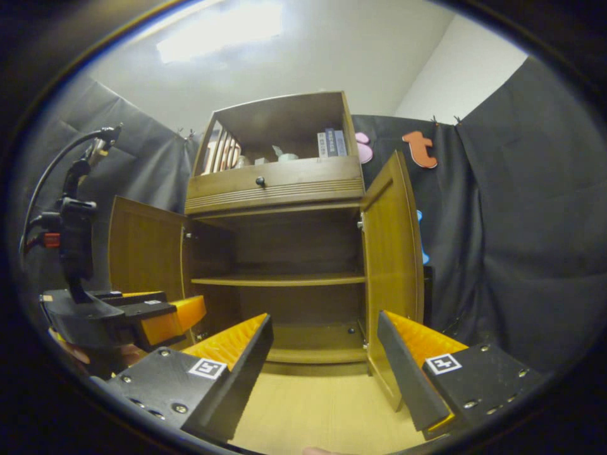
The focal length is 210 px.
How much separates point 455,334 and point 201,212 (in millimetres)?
1433

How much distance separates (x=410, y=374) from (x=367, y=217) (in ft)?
1.424

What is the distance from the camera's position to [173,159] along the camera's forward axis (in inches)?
39.02

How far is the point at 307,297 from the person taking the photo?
2.847 feet

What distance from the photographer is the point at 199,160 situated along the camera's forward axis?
675 millimetres

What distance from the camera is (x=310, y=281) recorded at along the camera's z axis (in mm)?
547

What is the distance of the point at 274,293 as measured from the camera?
2.916ft

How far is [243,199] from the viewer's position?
591mm

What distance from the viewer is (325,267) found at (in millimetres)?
860

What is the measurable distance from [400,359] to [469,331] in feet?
4.294

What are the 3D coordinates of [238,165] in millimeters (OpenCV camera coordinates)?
(-308, -323, 869)

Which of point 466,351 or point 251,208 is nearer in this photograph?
point 466,351

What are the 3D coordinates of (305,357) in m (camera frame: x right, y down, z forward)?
(-0.004, 0.477, 0.532)

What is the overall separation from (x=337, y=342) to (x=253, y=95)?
106.23 inches

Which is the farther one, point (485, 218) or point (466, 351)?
point (485, 218)

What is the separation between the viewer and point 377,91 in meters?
1.826

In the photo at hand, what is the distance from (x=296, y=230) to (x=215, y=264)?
391 mm

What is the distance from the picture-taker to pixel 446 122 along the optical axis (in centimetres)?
112.2

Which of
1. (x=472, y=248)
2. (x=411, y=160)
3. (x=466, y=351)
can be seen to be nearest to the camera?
(x=466, y=351)

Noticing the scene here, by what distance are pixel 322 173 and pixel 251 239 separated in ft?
1.712

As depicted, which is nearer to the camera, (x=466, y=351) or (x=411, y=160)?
(x=466, y=351)

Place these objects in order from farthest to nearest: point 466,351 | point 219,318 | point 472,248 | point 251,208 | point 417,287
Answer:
point 472,248, point 219,318, point 251,208, point 417,287, point 466,351

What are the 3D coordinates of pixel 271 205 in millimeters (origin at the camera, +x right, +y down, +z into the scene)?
(-94, -74, 586)
